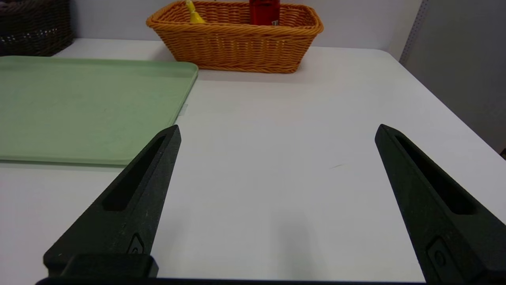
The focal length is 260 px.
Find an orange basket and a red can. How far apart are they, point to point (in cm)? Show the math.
Orange basket: pixel (225, 44), depth ≈ 42.8 cm
Red can: pixel (261, 17), depth ≈ 47.0 cm
Gap across the image ≈ 8.9 cm
Depth gap = 47.0 − 42.8 = 4.2 cm
Distance = √(gap across the image² + depth gap²) = √(8.9² + 4.2²) = 9.8 cm
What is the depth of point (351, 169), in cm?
27.9
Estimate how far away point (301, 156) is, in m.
0.29
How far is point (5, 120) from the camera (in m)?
0.33
